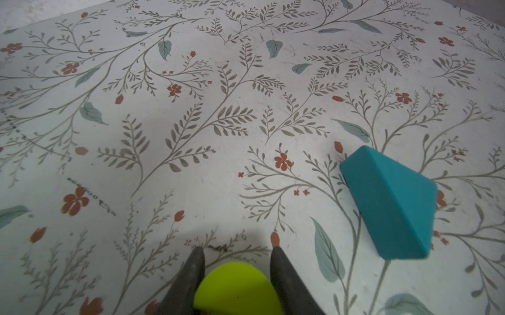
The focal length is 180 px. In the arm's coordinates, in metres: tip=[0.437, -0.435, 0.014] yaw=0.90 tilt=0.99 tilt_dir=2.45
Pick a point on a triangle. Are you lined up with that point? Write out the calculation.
Triangle: pixel (388, 201)
Where the gripper would land if lowered straight down: (240, 255)
Offset right in the picture ≈ 0.076 m
Offset up in the picture ≈ 0.022 m
Picture right, in the arm's axes = (cos(yaw), sin(yaw)) = (cos(0.90), sin(0.90)) = (0.622, 0.783)
Picture up, in the arm's axes = (-sin(yaw), cos(yaw)) = (-0.783, 0.622)
Move = offset right * picture right + offset up * picture up = 0.076 * (0.622, 0.783) + 0.022 * (-0.783, 0.622) = (0.030, 0.073) m
New position = tip + move = (0.437, -0.435) + (0.030, 0.073) = (0.467, -0.362) m
Distance to move = sqrt(0.030^2 + 0.073^2) = 0.079 m
Lined up (within 0.02 m)? 0.079 >= 0.02, so no
